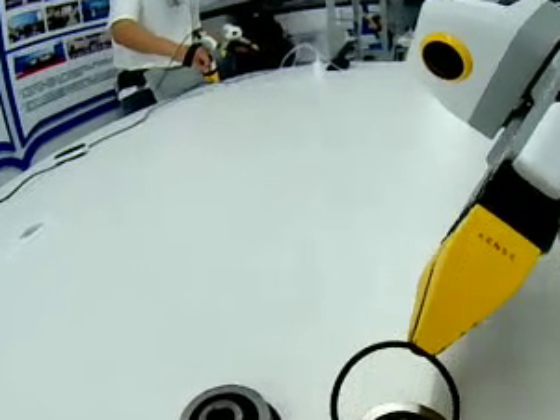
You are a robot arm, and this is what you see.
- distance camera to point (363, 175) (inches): 15.7
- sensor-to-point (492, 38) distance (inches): 5.6
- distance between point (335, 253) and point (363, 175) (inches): 5.8
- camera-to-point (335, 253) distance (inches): 10.8
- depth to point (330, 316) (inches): 8.5
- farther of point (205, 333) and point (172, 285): point (172, 285)
